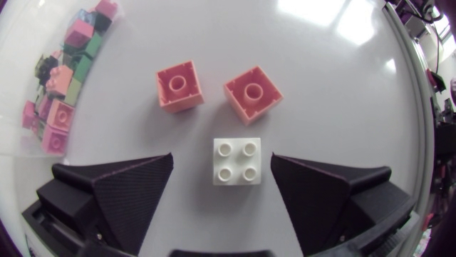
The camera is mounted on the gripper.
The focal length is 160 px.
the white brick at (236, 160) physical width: 3.1 centimetres.
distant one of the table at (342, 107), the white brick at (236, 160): The table.
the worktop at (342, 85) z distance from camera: 13.1 centimetres.
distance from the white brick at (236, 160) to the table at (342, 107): 11.6 centimetres.
